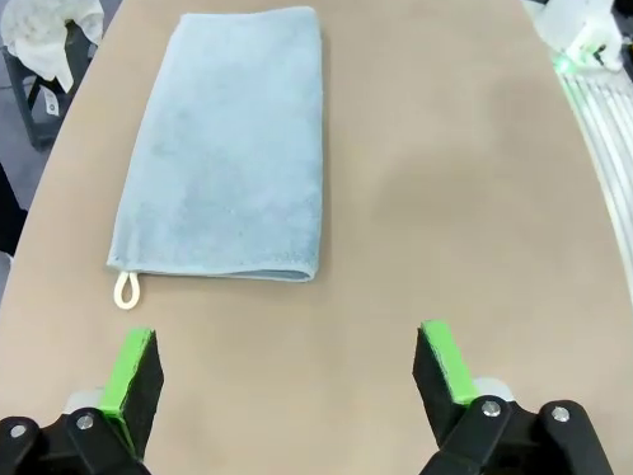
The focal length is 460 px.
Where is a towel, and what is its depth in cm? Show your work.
Location: (226, 145)
Opposite edges: (131, 157), (323, 157)
Size in the image = 323 − 131 = 192 px
Physical size ≈ 18.4 cm
Distance = focal length × physical size ÷ size in the image = 460 × 18.4 ÷ 192 = 44.1 cm
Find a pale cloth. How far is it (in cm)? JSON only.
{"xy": [48, 24], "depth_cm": 117.3}
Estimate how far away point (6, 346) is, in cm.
32.5
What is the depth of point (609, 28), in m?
0.702
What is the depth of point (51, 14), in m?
1.172
